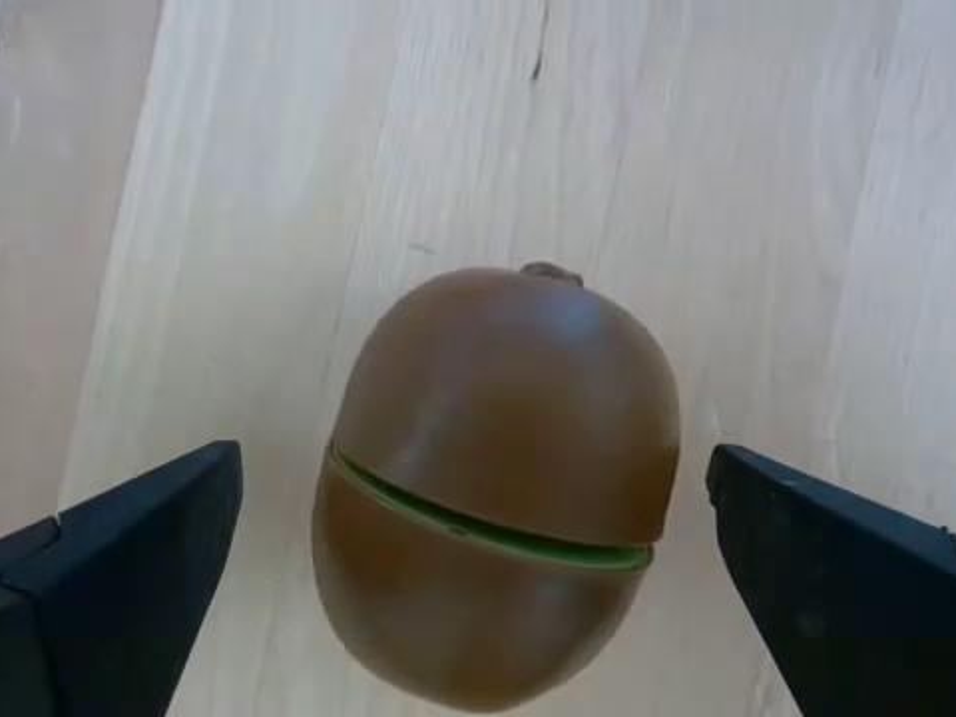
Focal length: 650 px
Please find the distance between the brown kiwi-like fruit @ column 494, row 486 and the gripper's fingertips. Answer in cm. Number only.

2.8

